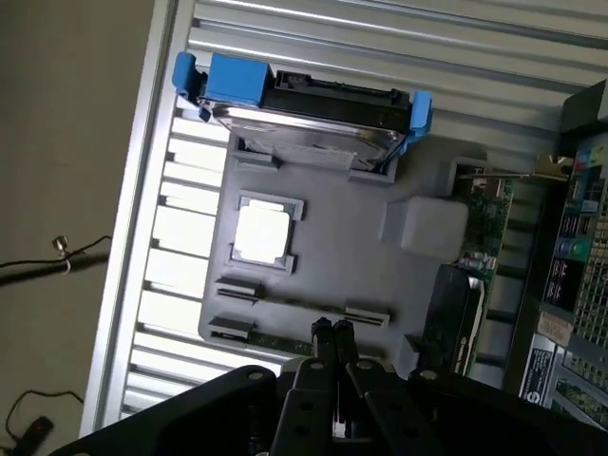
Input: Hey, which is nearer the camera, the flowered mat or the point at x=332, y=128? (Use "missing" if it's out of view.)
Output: missing
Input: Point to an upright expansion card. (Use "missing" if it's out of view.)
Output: x=458, y=318
